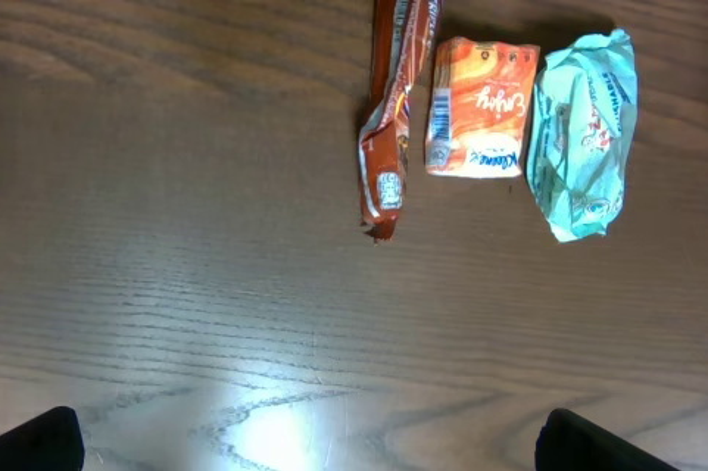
I'm the arm. In my wrist camera, how far is the long orange-brown snack wrapper at (414, 37) above or below where I'm pointing? Give it in metres. -> up 0.070
Move the end effector until it points at the packet at (483, 78) — how far in each direction, sideways and vertical? Give it in metres. -> right 0.095, then up 0.050
Is the long orange-brown snack wrapper at (414, 37) left or right of the gripper, and by how much? Give it in metres. -> right 0.054
If the hand keeps moving straight where it points, how far until the fingertips are level with the packet at (483, 78)? Give it in metres. Leave out the unit. -> 0.205
How far forward, along the gripper's axis, is the long orange-brown snack wrapper at (414, 37) from the tips of the jaws? Give it in metres. Leave out the unit. -> 0.198
